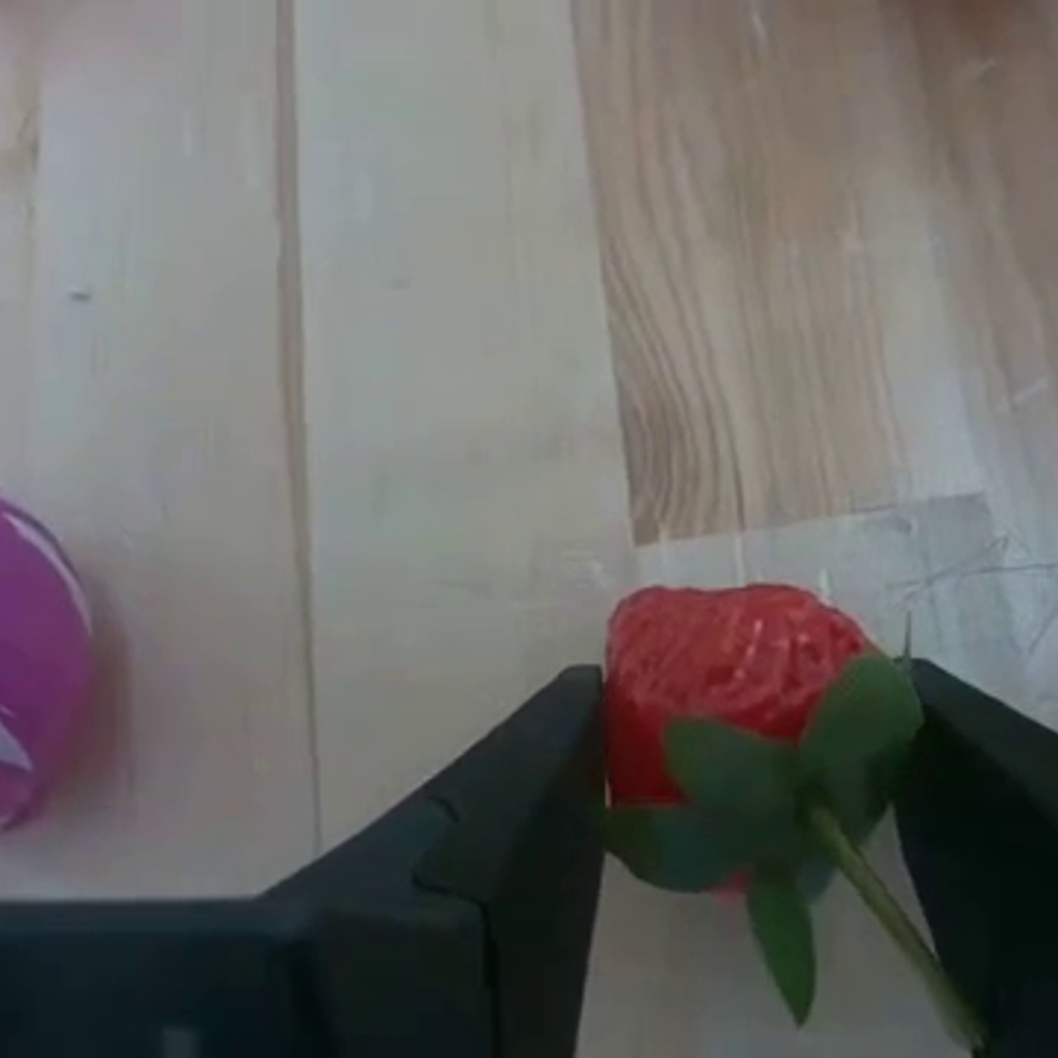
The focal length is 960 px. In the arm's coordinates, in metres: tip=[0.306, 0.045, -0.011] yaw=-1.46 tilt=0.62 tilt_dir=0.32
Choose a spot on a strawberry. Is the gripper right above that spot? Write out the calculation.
Strawberry: at (727, 656)
Going straight down, the gripper lands at: (750, 698)
Offset right in the picture ≈ -0.001 m
Offset up in the picture ≈ 0.003 m
Picture right, in the arm's axes = (cos(yaw), sin(yaw)) = (cos(-1.46), sin(-1.46)) = (0.111, -0.994)
Picture up, in the arm's axes = (-sin(yaw), cos(yaw)) = (0.994, 0.111)
Move = offset right × picture right + offset up × picture up = -0.001 × (0.111, -0.994) + 0.003 × (0.994, 0.111) = (0.003, 0.001) m
Target = tip + move = (0.306, 0.045) + (0.003, 0.001) = (0.309, 0.046) m
Distance to move = √(0.003² + 0.001²) = 0.003 m
Lined up (within 0.02 m)? 0.003 < 0.02, so yes
